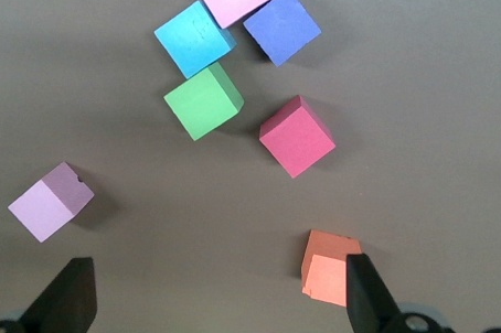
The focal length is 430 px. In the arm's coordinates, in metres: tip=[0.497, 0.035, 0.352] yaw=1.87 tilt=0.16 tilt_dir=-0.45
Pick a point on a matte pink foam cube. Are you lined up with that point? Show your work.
Matte pink foam cube: pixel (297, 137)
Where the gripper would land: (269, 86)
Gap right in the image ≈ 0.034 m
Gap up in the image ≈ -0.044 m
Image right, in the arm's axes = (cos(yaw), sin(yaw)) = (cos(1.87), sin(1.87)) = (-0.295, 0.956)
Image up, in the arm's axes = (-sin(yaw), cos(yaw)) = (-0.956, -0.295)
Move = gap right × image right + gap up × image up = 0.034 × (-0.295, 0.956) + (-0.044) × (-0.956, -0.295) = (0.032, 0.045) m
Target = tip + move = (0.497, 0.035) + (0.032, 0.045) = (0.529, 0.080) m
Distance to move = √(0.032² + 0.045²) = 0.055 m
Lined up (within 0.02 m)? 0.055 ≥ 0.02, so no
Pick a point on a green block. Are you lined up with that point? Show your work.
Green block: pixel (206, 100)
Where the gripper would land: (269, 86)
Gap right in the image ≈ -0.064 m
Gap up in the image ≈ -0.004 m
Image right, in the arm's axes = (cos(yaw), sin(yaw)) = (cos(1.87), sin(1.87)) = (-0.295, 0.956)
Image up, in the arm's axes = (-sin(yaw), cos(yaw)) = (-0.956, -0.295)
Move = gap right × image right + gap up × image up = -0.064 × (-0.295, 0.956) + (-0.004) × (-0.956, -0.295) = (0.023, -0.060) m
Target = tip + move = (0.497, 0.035) + (0.023, -0.060) = (0.520, -0.025) m
Distance to move = √(0.023² + (-0.060)²) = 0.064 m
Lined up (within 0.02 m)? 0.064 ≥ 0.02, so no
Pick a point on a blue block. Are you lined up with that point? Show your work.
Blue block: pixel (192, 38)
Where the gripper would land: (269, 86)
Gap right in the image ≈ -0.077 m
Gap up in the image ≈ 0.063 m
Image right, in the arm's axes = (cos(yaw), sin(yaw)) = (cos(1.87), sin(1.87)) = (-0.295, 0.956)
Image up, in the arm's axes = (-sin(yaw), cos(yaw)) = (-0.956, -0.295)
Move = gap right × image right + gap up × image up = -0.077 × (-0.295, 0.956) + 0.063 × (-0.956, -0.295) = (-0.038, -0.092) m
Target = tip + move = (0.497, 0.035) + (-0.038, -0.092) = (0.459, -0.057) m
Distance to move = √((-0.038)² + (-0.092)²) = 0.100 m
Lined up (within 0.02 m)? 0.100 ≥ 0.02, so no
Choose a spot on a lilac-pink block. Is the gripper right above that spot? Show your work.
Lilac-pink block: pixel (60, 196)
Where the gripper would land: (269, 86)
Gap right in the image ≈ -0.247 m
Gap up in the image ≈ -0.123 m
Image right, in the arm's axes = (cos(yaw), sin(yaw)) = (cos(1.87), sin(1.87)) = (-0.295, 0.956)
Image up, in the arm's axes = (-sin(yaw), cos(yaw)) = (-0.956, -0.295)
Move = gap right × image right + gap up × image up = -0.247 × (-0.295, 0.956) + (-0.123) × (-0.956, -0.295) = (0.190, -0.200) m
Target = tip + move = (0.497, 0.035) + (0.190, -0.200) = (0.687, -0.165) m
Distance to move = √(0.190² + (-0.200)²) = 0.276 m
Lined up (within 0.02 m)? 0.276 ≥ 0.02, so no
